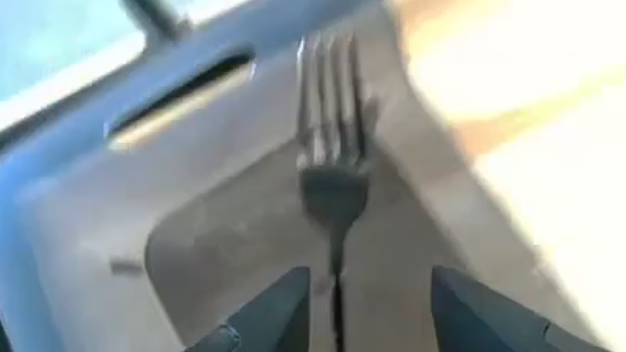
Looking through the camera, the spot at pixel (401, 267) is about 7.7 in away.
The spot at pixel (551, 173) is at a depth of 7.8 in.
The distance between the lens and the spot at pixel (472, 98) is 8.4 in.
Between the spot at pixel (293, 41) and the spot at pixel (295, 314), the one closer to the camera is the spot at pixel (295, 314).
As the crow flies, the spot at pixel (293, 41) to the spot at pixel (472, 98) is 3.6 in.
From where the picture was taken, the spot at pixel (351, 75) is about 8.9 in away.
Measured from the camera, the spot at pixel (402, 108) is 8.6 in away.
